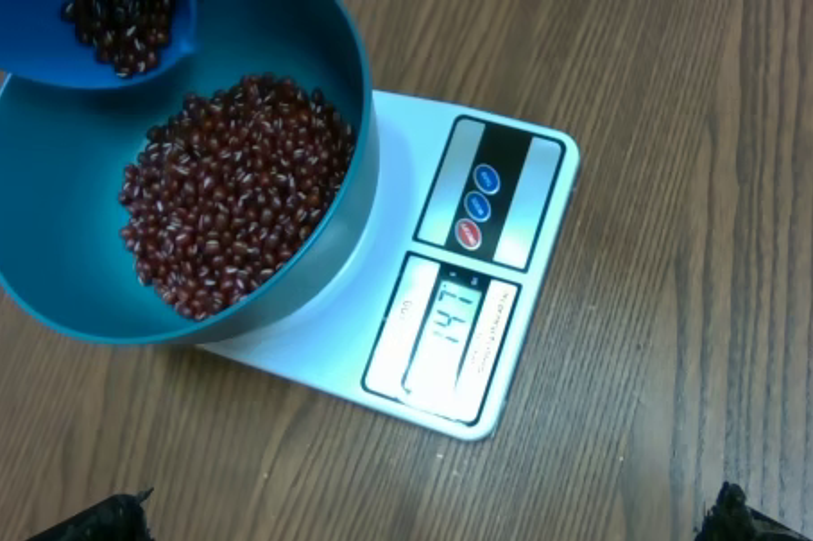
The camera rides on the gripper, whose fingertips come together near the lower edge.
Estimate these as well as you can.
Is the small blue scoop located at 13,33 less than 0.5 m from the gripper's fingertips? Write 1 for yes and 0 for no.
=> 1
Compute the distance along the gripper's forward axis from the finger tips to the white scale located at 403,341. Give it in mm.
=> 165 mm
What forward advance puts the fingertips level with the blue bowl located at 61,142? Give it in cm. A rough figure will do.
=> 20 cm
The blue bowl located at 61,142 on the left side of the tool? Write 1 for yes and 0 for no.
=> 1
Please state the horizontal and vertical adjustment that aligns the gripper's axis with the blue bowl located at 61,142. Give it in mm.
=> 169 mm left, then 31 mm up
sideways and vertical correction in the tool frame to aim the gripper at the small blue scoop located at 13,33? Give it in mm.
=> 172 mm left, then 76 mm up
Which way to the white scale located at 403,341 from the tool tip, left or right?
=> left
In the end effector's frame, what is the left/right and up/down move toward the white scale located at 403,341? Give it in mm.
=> 14 mm left, then 52 mm down
